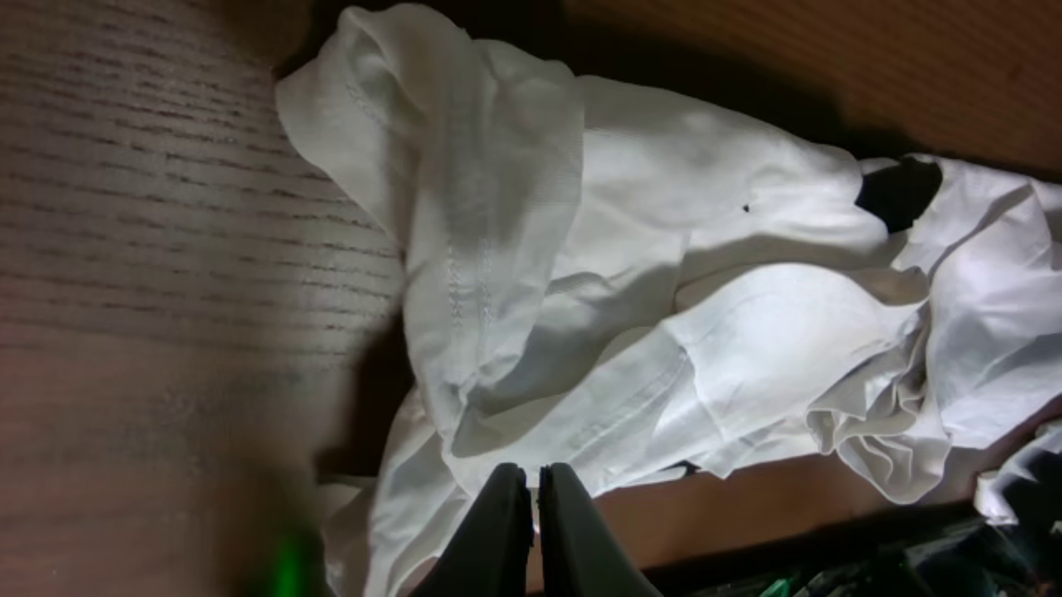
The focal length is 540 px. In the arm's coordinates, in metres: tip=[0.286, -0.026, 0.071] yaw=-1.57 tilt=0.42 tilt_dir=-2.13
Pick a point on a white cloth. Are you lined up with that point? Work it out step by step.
White cloth: pixel (669, 312)
Going straight down, the gripper lands at: (468, 338)
Error right in the image ≈ 0.064 m
Error up in the image ≈ -0.019 m (measured parallel to the ground, though from here the point appears above the landing spot)
Image right, in the arm's axes = (cos(yaw), sin(yaw)) = (cos(-1.57), sin(-1.57)) = (0.001, -1.000)
Image up, in the arm's axes = (-sin(yaw), cos(yaw)) = (1.000, 0.001)
Move = error right × image right + error up × image up = 0.064 × (0.001, -1.000) + (-0.019) × (1.000, 0.001) = (-0.019, -0.064) m
New position = tip + move = (0.286, -0.026) + (-0.019, -0.064) = (0.267, -0.090) m
Length of the move = √((-0.019)² + (-0.064)²) = 0.067 m
Lined up (within 0.02 m)? 0.067 ≥ 0.02, so no
